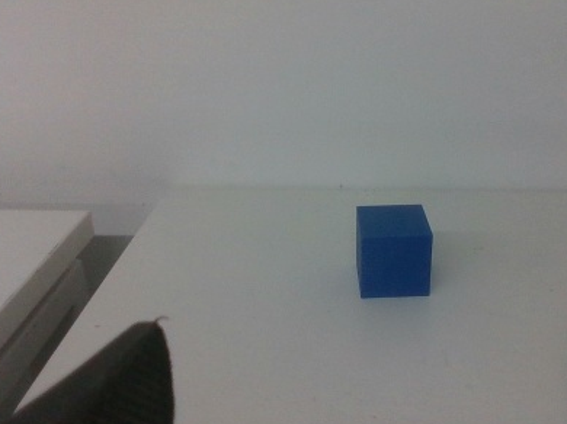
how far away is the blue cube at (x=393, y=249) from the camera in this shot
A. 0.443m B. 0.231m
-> A. 0.443m
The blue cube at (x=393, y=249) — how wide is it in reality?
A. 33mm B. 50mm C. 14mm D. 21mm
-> B. 50mm
